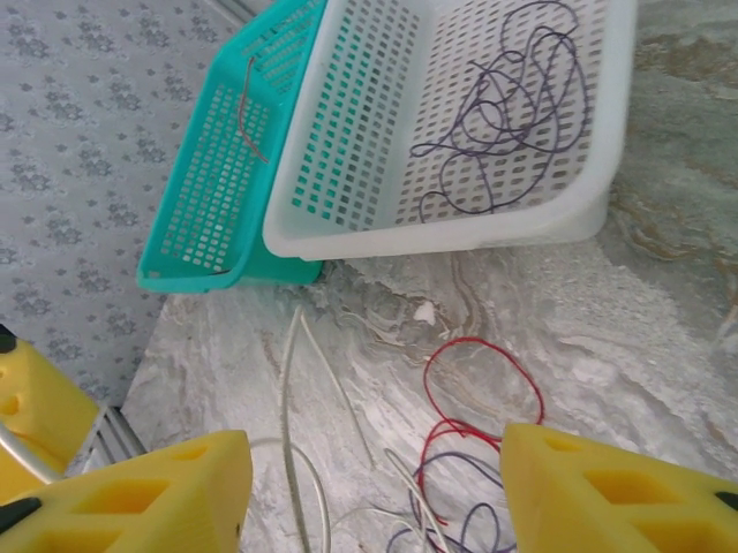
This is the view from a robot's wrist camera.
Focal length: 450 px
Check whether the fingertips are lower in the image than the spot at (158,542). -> no
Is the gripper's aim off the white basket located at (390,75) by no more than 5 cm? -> no
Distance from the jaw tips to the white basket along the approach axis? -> 40.9 cm
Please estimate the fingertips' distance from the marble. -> 22.0 cm
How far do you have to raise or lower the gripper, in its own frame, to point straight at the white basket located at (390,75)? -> up: 6.3 cm
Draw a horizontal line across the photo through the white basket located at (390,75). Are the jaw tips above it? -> no
